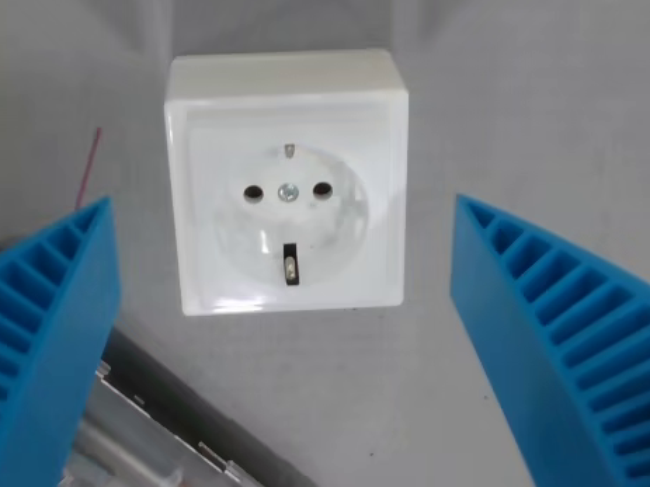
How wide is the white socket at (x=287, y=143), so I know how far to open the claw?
5.9cm

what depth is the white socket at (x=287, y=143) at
21.0cm

